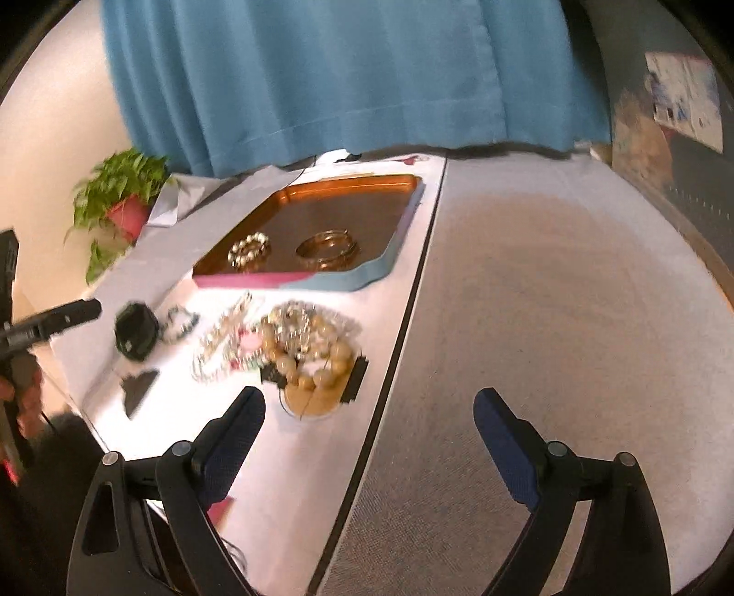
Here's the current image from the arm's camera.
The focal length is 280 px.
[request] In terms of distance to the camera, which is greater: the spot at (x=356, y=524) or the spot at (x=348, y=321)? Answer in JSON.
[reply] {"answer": "spot at (x=348, y=321)"}
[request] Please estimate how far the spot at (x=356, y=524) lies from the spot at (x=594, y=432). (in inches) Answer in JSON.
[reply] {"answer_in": 5}
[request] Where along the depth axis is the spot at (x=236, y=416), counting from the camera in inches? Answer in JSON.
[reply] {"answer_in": 3}
